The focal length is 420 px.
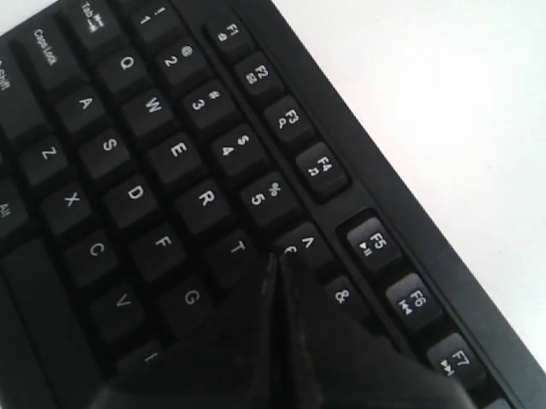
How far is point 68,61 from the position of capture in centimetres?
14.7

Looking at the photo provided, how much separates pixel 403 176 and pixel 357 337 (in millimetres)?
87

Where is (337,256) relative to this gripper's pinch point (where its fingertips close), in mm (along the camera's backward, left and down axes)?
(-6, -18, -13)

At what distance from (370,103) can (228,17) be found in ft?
0.194

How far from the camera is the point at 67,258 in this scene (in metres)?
0.132

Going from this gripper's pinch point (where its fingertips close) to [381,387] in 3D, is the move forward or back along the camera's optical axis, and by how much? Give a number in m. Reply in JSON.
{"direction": "back", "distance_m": 0.067}

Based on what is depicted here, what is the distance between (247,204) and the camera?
130 millimetres

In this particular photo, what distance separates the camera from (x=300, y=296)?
8.9 centimetres

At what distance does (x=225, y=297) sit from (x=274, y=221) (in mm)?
27

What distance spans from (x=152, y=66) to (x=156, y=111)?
0.057ft

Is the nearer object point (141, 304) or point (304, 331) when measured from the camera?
point (304, 331)

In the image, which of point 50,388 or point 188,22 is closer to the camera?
point 50,388

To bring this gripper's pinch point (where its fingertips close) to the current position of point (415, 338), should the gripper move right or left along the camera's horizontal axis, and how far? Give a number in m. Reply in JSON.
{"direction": "right", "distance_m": 0.038}

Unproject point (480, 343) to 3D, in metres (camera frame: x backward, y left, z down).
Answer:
(-0.116, -0.057, 0.043)

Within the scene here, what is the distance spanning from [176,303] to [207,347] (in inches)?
2.42

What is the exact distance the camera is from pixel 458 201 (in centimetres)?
14.6

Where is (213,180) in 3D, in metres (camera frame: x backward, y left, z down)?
(-0.134, 0.019, -0.002)

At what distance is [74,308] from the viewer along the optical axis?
0.424ft

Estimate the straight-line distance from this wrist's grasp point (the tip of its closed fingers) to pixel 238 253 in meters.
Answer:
0.019

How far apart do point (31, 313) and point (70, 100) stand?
70 mm

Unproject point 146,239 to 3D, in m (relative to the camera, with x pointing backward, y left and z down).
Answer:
(-0.131, 0.039, 0.016)

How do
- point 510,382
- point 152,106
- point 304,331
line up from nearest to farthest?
point 304,331
point 510,382
point 152,106

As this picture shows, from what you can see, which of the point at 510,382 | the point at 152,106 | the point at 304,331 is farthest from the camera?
the point at 152,106

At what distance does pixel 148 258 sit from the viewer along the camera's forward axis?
12.9 centimetres

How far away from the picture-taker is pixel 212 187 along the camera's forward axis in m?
0.133

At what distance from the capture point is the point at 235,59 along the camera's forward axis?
142 millimetres
